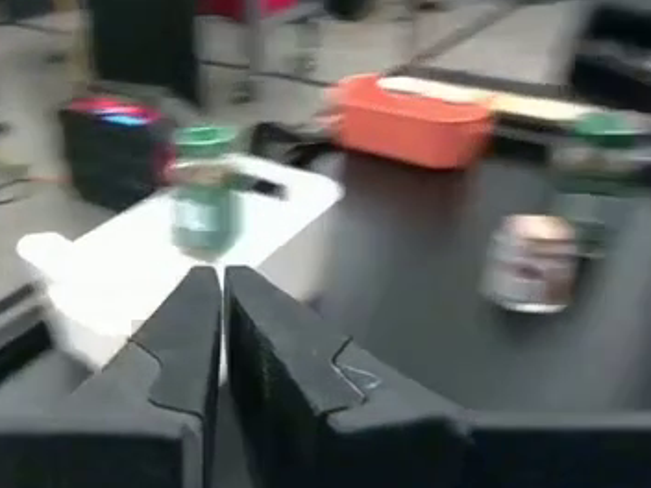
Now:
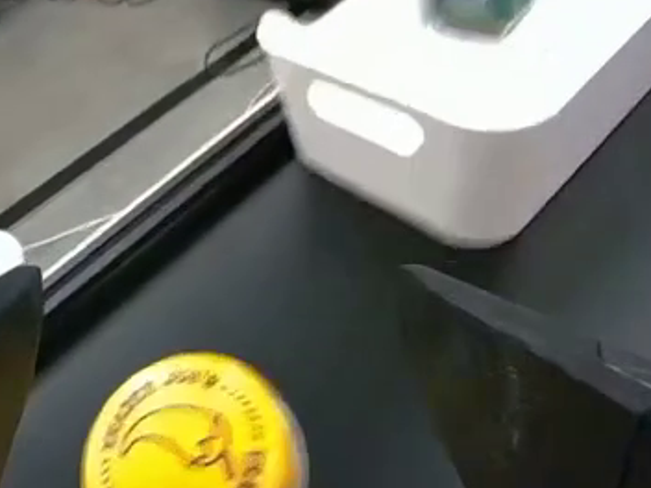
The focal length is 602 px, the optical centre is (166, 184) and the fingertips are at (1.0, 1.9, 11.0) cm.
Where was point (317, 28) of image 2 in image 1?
[76, 245]
